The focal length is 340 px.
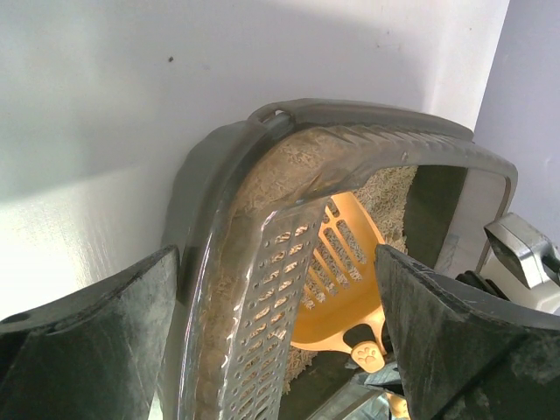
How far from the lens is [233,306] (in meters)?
0.139

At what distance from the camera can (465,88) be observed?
1.494 ft

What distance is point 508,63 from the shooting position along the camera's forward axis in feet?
1.817

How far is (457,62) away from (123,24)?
39.3 cm

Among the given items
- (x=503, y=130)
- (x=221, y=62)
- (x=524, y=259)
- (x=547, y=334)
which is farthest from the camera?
(x=503, y=130)

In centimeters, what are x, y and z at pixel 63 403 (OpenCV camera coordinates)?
(-4.6, 4.0, 7.1)

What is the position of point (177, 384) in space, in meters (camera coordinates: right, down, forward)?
(-0.046, 0.076, 0.148)

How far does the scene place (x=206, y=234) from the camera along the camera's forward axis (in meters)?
0.134

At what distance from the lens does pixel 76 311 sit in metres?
0.079

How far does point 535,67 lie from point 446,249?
1.246 feet

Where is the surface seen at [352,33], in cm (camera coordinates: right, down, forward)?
(5.1, -13.1, 25.0)

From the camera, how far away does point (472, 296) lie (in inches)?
3.49

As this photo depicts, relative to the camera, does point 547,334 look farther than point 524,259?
No

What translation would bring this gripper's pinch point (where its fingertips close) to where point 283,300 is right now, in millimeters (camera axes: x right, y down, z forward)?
(2, 23, 10)

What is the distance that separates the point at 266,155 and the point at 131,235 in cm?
9.0

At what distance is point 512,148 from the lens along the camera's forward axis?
59.4cm

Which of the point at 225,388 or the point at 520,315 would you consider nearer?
the point at 520,315

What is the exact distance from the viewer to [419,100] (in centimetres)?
36.8

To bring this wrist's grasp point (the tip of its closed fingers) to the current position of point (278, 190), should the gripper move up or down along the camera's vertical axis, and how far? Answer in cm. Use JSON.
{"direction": "up", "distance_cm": 2.7}

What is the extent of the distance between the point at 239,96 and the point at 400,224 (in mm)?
265

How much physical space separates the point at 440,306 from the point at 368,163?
0.286ft

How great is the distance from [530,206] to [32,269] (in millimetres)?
720

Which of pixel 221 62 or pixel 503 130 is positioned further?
pixel 503 130

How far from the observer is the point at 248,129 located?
150 mm

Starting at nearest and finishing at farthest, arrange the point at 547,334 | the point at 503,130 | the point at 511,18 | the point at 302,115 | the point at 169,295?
the point at 547,334, the point at 169,295, the point at 302,115, the point at 511,18, the point at 503,130

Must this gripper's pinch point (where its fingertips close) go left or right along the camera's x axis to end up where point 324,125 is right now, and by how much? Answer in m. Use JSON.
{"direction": "right", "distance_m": 0.022}

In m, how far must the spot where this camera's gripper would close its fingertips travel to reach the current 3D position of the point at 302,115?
0.065
